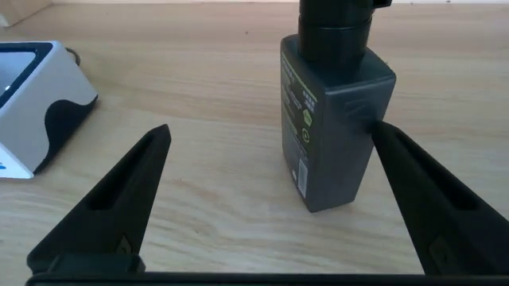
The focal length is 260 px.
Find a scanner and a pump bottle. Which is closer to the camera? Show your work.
Scanner: at (36, 103), depth ≈ 21.0 cm
Pump bottle: at (334, 119), depth ≈ 10.9 cm
Comparison: 10.9 < 21.0
Closer: pump bottle
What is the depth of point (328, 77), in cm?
10.4
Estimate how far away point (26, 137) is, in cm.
20.3
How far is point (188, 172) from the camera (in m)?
0.204
